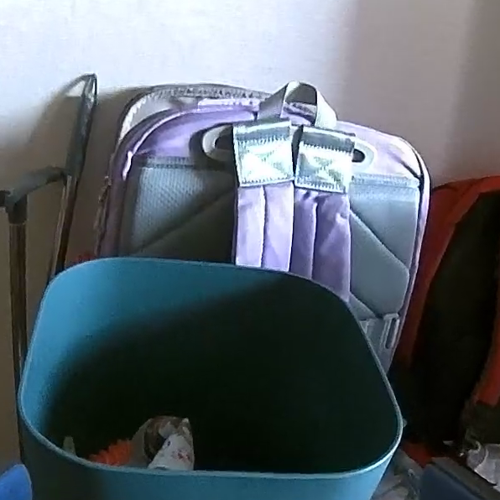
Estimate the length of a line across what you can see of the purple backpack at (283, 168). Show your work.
Physical size ~ 16.2 cm
Opposite edges: (246, 264), (314, 89)
Apparent size = sqrt((314 - 246)**2 + (264 - 89)**2) = 188 px
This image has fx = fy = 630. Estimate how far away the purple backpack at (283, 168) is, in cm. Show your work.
Distance from the camera = focal length * physical size / apparent size = 630 * 16.2 / 188 = 54.3 cm
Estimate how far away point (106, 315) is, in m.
0.491
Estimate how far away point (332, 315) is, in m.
0.471
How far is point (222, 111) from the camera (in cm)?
50.3
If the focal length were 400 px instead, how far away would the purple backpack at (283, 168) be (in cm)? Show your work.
Distance from the camera = focal length * physical size / apparent size = 400 * 16.2 / 188 = 34.5 cm
